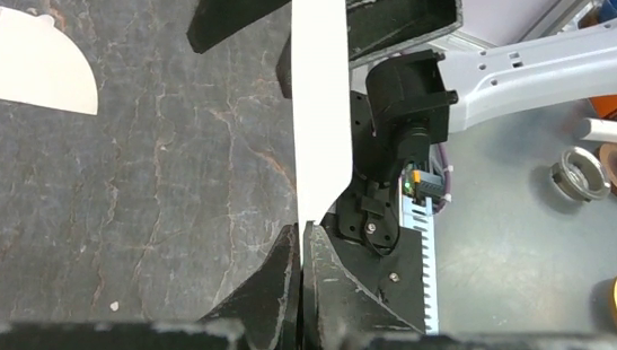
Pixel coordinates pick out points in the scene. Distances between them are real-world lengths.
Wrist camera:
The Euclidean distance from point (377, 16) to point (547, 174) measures 0.559 m.
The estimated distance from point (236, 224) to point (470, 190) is 0.301 m.
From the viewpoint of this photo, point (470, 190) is 0.597 m away.
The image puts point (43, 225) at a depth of 0.399 m.
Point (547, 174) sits 0.665 m from the camera.
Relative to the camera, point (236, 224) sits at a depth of 0.464 m.
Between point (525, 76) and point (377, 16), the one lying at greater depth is point (525, 76).
